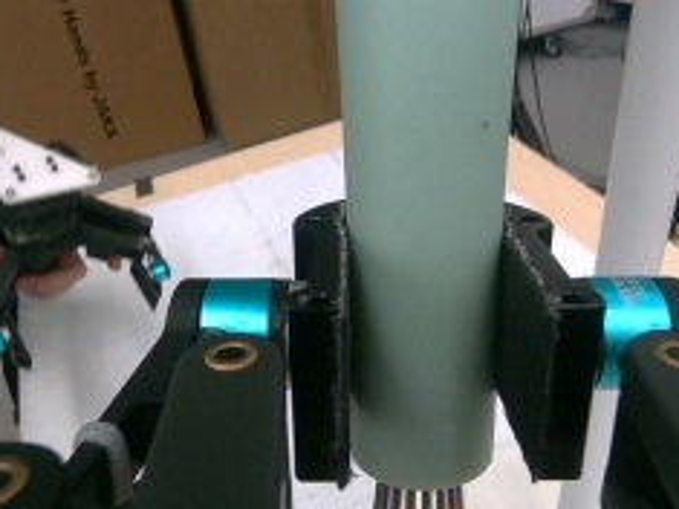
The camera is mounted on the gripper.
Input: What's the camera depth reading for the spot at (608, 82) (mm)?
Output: 2315 mm
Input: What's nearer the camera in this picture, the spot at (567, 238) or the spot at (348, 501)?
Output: the spot at (348, 501)
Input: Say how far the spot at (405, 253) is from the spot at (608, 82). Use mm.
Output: 2536 mm
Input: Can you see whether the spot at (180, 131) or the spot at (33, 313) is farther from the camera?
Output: the spot at (180, 131)
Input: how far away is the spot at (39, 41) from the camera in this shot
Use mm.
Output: 1852 mm
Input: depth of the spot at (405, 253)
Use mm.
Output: 78 mm
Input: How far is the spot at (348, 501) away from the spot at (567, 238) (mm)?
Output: 332 mm
